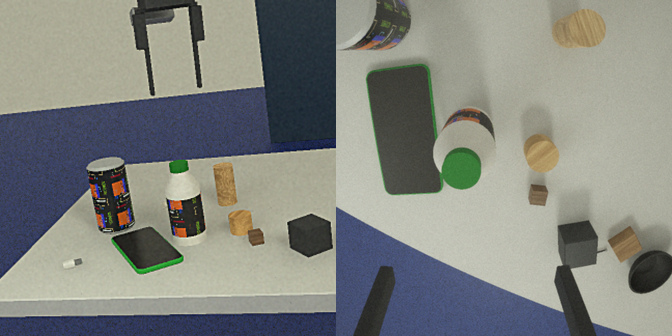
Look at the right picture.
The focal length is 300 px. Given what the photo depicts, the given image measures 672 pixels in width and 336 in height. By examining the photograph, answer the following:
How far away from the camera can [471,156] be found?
22.2cm

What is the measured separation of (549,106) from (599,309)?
35.8cm

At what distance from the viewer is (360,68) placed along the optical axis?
1.023 ft

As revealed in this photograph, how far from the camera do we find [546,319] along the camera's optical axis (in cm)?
135.8

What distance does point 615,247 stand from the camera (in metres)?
0.399

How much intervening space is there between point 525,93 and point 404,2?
0.563 feet

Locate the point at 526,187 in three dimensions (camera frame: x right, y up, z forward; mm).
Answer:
(28, -24, 378)

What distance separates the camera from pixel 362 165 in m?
0.355

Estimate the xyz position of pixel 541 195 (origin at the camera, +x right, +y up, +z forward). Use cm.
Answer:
(4.6, -3.3, 36.2)

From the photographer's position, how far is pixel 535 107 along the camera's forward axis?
34.3 centimetres

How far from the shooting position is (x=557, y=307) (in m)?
0.461

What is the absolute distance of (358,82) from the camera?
31.7cm

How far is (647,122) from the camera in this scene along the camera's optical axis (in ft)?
1.169

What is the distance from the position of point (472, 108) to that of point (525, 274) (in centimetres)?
25.5

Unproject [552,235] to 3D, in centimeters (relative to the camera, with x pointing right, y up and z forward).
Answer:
(6.8, -9.2, 40.7)
